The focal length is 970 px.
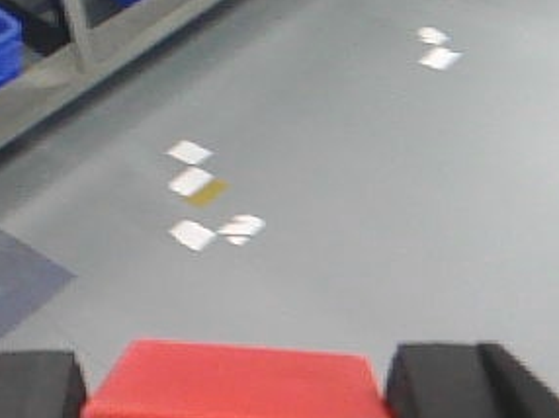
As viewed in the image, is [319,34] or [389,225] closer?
[389,225]

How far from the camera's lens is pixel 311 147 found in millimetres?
1701

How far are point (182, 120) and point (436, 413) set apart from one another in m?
1.740

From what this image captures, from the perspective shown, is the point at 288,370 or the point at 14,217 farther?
the point at 14,217

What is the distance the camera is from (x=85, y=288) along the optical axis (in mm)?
1501

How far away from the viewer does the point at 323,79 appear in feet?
6.115

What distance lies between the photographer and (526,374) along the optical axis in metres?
0.107

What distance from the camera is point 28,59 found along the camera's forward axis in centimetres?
171.8

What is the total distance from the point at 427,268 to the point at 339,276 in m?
0.128

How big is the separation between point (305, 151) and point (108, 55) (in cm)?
42.6

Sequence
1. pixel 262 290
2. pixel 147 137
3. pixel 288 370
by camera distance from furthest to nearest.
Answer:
pixel 147 137 > pixel 262 290 > pixel 288 370

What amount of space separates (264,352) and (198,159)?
5.254 ft

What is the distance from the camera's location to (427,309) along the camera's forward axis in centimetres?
137.7

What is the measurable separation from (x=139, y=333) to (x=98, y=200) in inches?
13.26

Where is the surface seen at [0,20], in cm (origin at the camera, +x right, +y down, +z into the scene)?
(-46.5, -31.5, 159.1)

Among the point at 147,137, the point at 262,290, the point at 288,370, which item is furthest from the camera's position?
the point at 147,137

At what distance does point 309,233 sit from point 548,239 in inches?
13.91

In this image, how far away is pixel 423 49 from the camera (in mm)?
1892

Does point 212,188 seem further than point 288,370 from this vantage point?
Yes

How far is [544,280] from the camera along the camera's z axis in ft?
4.557

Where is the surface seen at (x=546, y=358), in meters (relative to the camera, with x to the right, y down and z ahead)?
(0.342, 0.191, 1.289)

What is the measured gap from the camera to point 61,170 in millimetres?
1749

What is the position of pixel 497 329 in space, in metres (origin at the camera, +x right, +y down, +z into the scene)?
(0.291, 0.160, 1.336)
